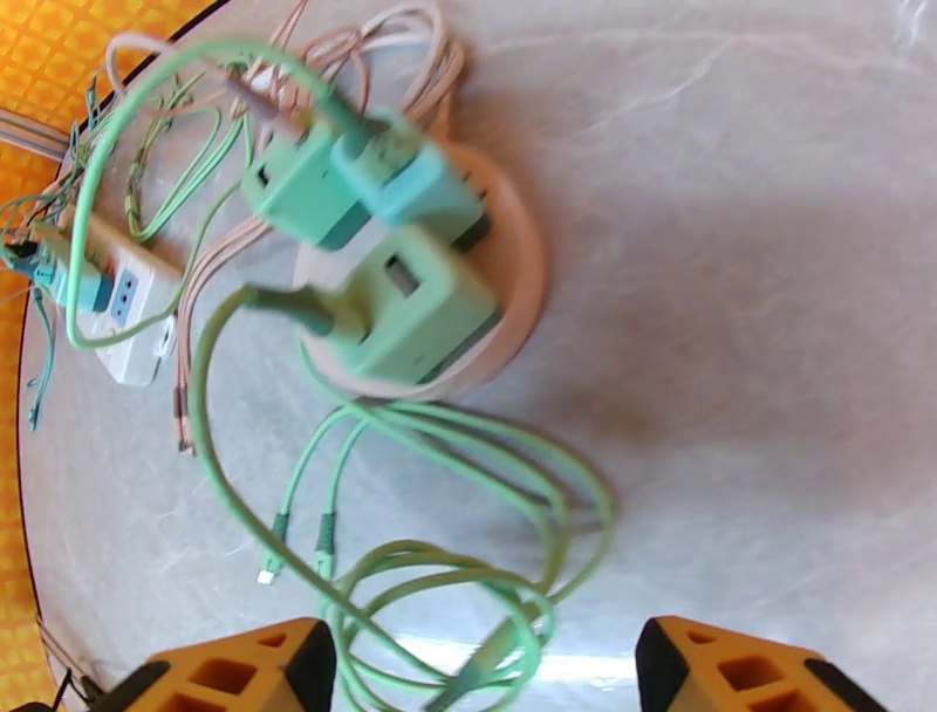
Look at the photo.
If the left side of the image is trimmed away right up to the gripper, is the white power strip at pixel x=144, y=280 removed?
Options: no | yes
yes

Which side of the teal adapter at pixel x=291, y=186, left or right in the image, would need padding to protect it from a sideways knock against the white power strip at pixel x=144, y=280?
Options: left | right
left

Moving at the same steady speed straight from the camera, which could the gripper reach first, the teal adapter at pixel x=291, y=186 or the white power strip at pixel x=144, y=280?
Options: the teal adapter | the white power strip
the teal adapter

Suppose the teal adapter at pixel x=291, y=186 and the white power strip at pixel x=144, y=280 were shifted, keeping their distances from the camera, so it looked straight through both. Which would be in front, the teal adapter at pixel x=291, y=186 or the white power strip at pixel x=144, y=280?
Options: the teal adapter | the white power strip
the teal adapter

Suppose a robot must pull the teal adapter at pixel x=291, y=186, not push it, so it ends up further off-centre in the image. Which side of the teal adapter at pixel x=291, y=186 should the gripper hold, right or left?
Options: right | left
left

